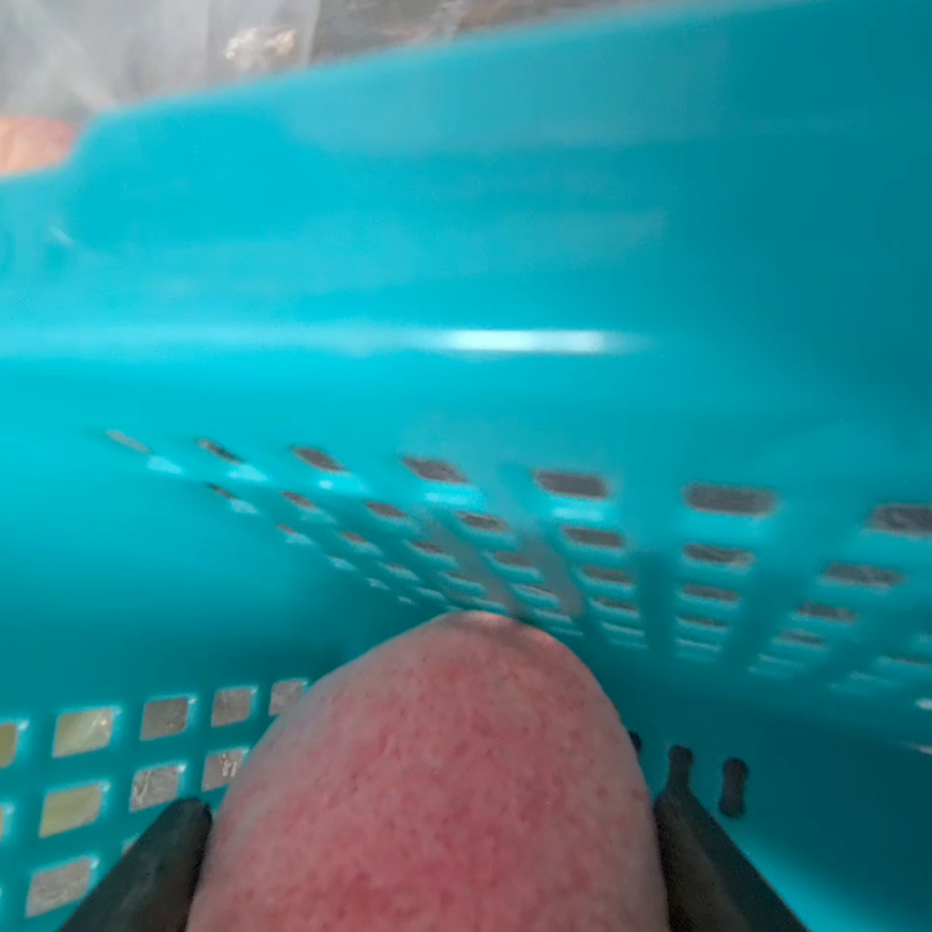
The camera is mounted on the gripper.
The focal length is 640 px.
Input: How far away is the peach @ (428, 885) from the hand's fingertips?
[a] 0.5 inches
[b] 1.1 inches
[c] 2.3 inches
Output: [b] 1.1 inches
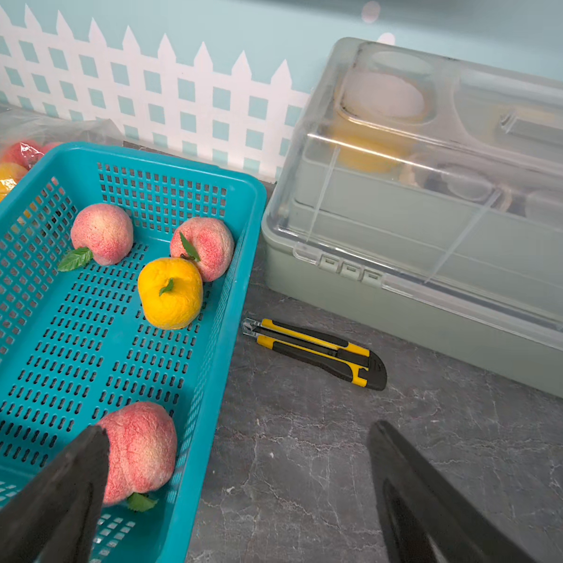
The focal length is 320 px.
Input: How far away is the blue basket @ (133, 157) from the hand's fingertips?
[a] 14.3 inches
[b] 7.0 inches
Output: [a] 14.3 inches
